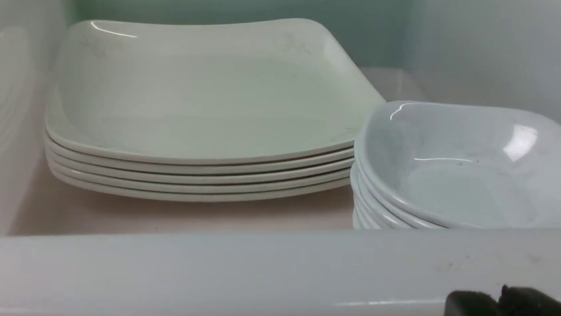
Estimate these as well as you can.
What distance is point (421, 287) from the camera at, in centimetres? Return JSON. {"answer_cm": 12.8}
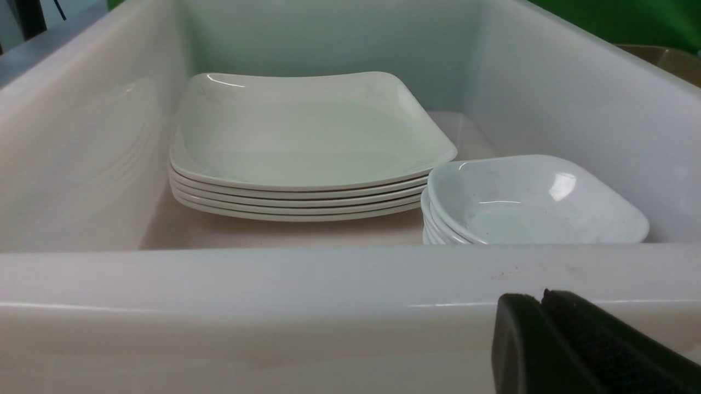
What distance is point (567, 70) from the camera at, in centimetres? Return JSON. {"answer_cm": 39.3}
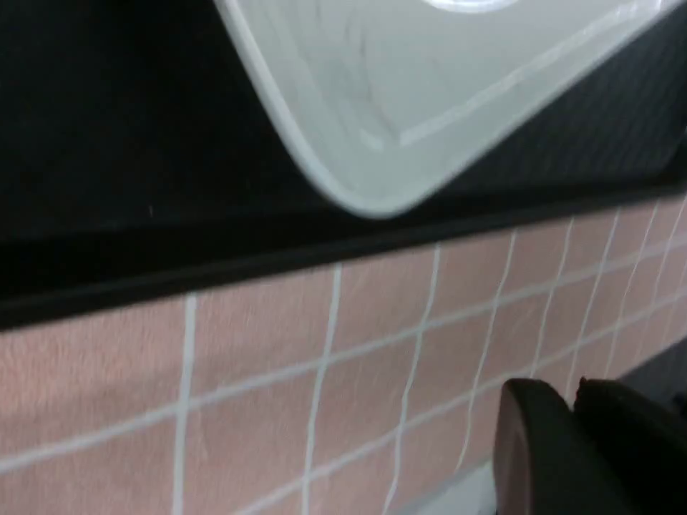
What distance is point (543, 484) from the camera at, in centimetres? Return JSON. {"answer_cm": 9.2}
